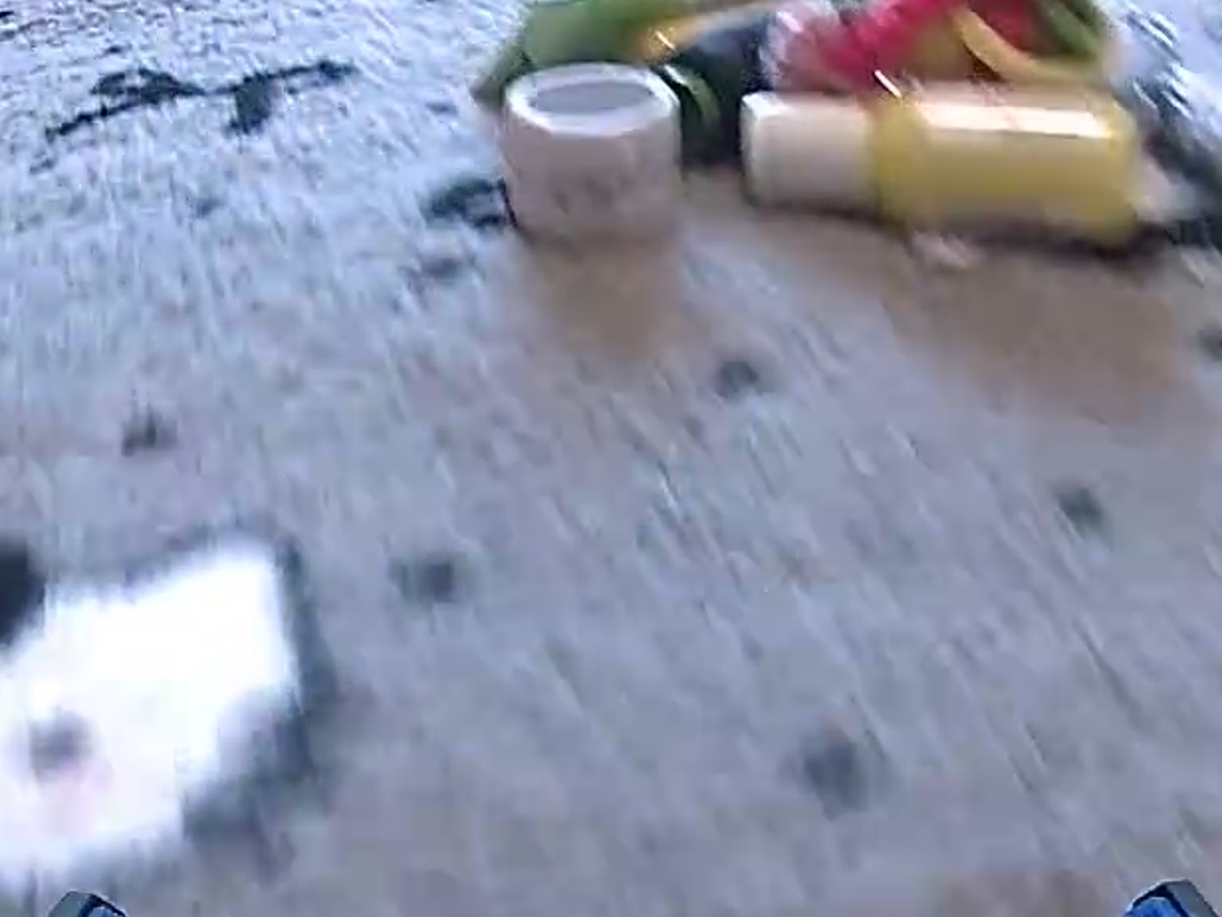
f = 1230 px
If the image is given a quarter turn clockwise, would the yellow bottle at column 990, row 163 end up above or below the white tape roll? Below.
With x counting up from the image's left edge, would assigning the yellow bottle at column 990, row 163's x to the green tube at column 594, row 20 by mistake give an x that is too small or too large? Too large.
